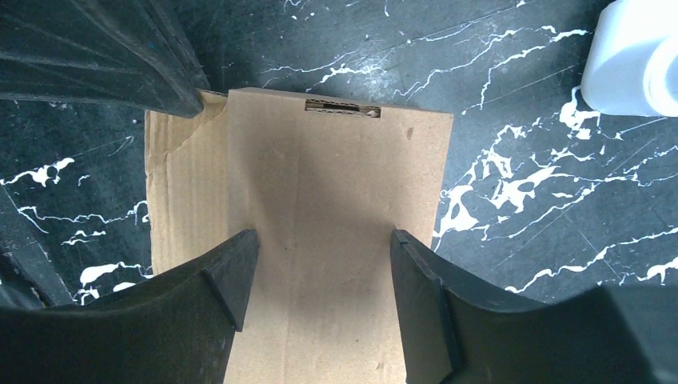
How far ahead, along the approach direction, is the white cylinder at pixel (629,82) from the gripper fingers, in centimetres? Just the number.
4.7
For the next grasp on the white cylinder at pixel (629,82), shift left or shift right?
right
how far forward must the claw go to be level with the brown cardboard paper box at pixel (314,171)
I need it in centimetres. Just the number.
1.7
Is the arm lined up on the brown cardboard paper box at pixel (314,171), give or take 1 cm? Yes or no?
No
